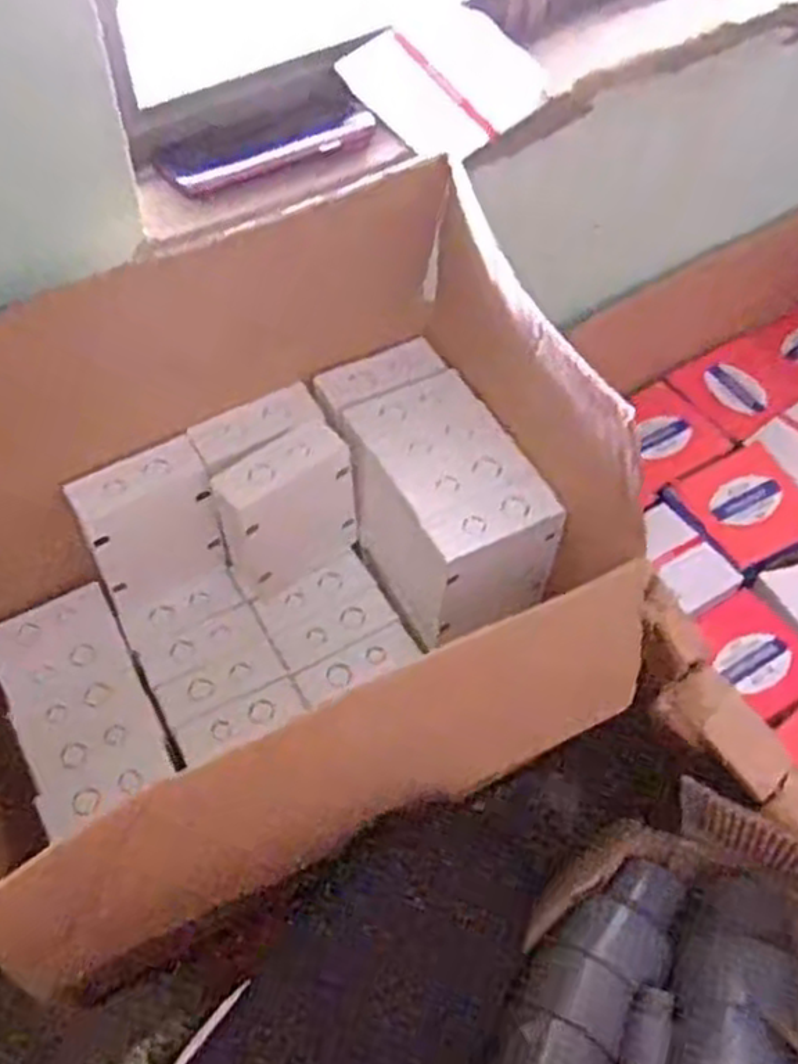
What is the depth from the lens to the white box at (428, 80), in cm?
72.3
